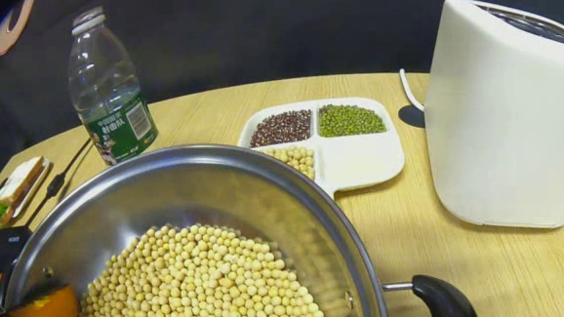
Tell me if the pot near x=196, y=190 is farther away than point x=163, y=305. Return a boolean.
true
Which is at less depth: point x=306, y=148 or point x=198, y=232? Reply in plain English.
It looks like point x=198, y=232 is nearer.
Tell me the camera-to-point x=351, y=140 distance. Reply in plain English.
11.9 in or so.
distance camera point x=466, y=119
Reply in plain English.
Estimated at 6.6 in.
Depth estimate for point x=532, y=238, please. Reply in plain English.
Depth: 7.2 in.
